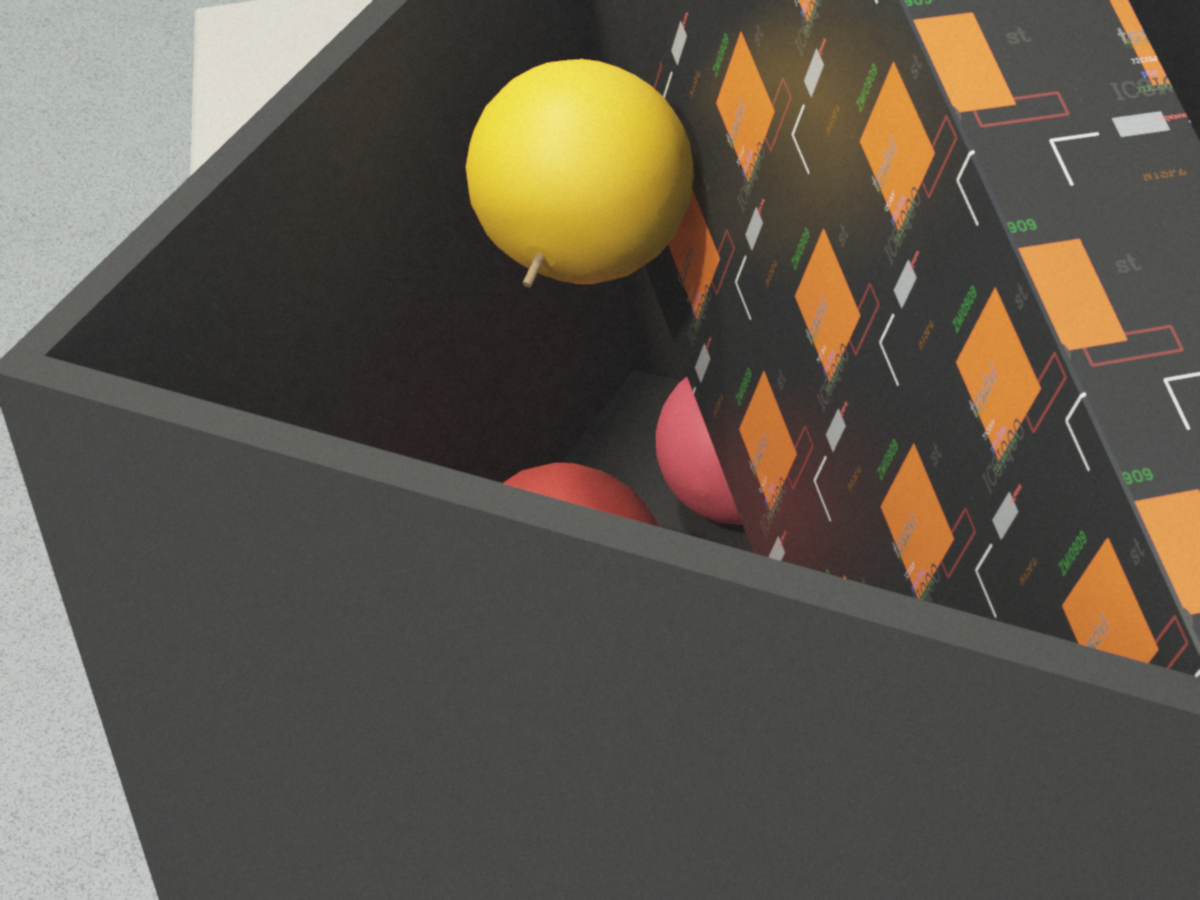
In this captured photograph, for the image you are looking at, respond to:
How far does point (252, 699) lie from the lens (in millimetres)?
728

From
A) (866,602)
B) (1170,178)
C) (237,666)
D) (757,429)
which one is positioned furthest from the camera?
(757,429)

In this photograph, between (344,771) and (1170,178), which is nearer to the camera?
(1170,178)

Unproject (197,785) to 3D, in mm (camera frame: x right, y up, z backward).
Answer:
(-114, -95, -771)

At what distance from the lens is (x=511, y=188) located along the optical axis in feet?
2.51

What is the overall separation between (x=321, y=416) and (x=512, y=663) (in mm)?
183

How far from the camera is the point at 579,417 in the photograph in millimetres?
981

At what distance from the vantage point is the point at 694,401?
0.91m

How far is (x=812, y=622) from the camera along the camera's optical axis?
599 mm

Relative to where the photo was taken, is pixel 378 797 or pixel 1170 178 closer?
pixel 1170 178

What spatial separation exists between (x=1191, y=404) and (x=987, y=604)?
83 mm

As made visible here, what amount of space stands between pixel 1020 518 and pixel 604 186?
0.600 ft

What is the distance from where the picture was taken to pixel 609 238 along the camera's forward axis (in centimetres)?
76.8

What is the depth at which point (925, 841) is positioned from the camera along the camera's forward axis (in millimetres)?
628

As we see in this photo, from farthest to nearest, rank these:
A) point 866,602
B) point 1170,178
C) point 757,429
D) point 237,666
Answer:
point 757,429 > point 237,666 > point 1170,178 > point 866,602

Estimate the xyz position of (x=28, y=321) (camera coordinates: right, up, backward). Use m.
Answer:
(-0.522, 0.117, -2.488)

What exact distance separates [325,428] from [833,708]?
26.0 cm

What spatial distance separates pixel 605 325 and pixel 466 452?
0.10 m

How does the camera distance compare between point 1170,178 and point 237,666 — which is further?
point 237,666

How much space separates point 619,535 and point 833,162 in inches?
5.34

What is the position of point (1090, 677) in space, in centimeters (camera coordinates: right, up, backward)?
(10.3, -4.8, -57.0)

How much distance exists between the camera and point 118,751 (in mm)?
780

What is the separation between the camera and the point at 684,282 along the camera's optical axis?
818 mm
